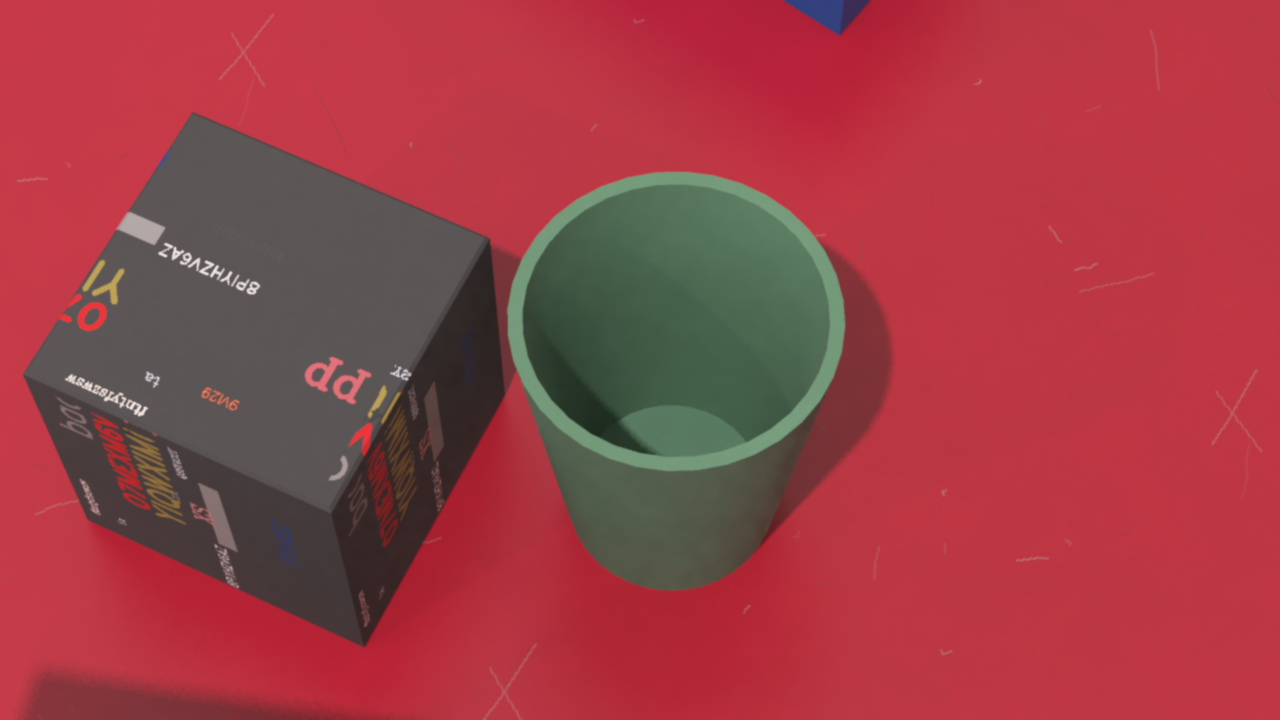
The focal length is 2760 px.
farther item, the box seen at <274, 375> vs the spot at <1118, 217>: The spot at <1118, 217>.
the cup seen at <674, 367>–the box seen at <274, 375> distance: 10.4 cm.
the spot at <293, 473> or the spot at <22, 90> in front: The spot at <293, 473>.
